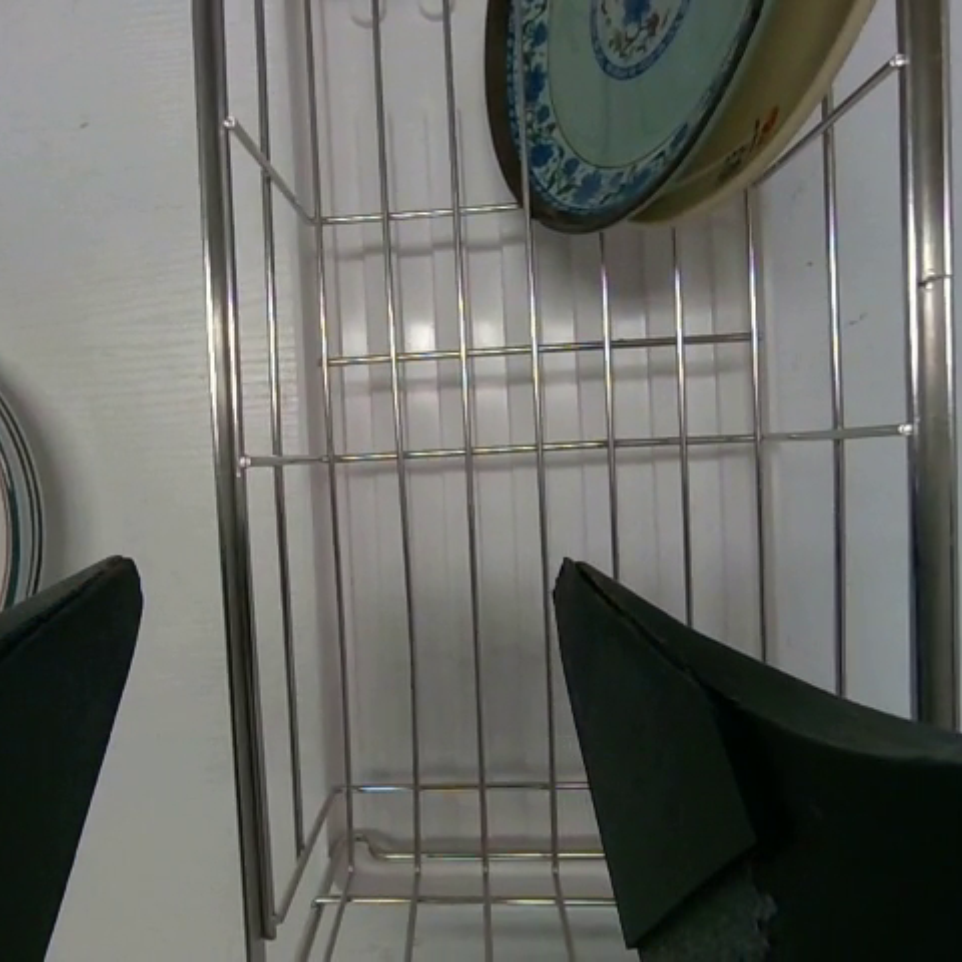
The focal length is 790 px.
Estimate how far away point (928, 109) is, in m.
0.186
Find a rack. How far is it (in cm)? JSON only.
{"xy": [465, 395], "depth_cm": 31.7}
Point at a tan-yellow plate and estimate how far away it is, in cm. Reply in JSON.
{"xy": [804, 39], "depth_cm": 18.7}
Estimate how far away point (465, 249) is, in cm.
32.3
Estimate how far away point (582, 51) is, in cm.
26.1
